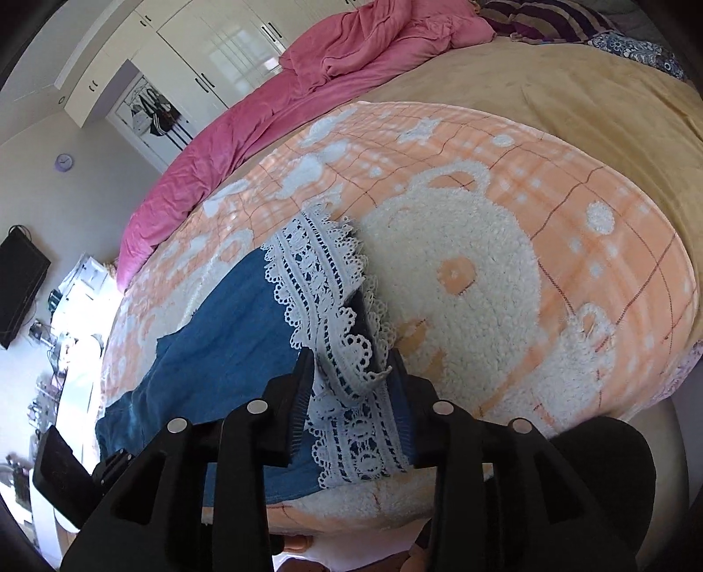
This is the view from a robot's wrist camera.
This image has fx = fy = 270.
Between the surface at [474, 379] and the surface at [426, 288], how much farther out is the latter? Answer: 4.0 centimeters
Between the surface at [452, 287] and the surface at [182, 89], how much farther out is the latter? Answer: 154.1 centimeters
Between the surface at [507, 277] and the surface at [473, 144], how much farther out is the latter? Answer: 8.6 centimeters
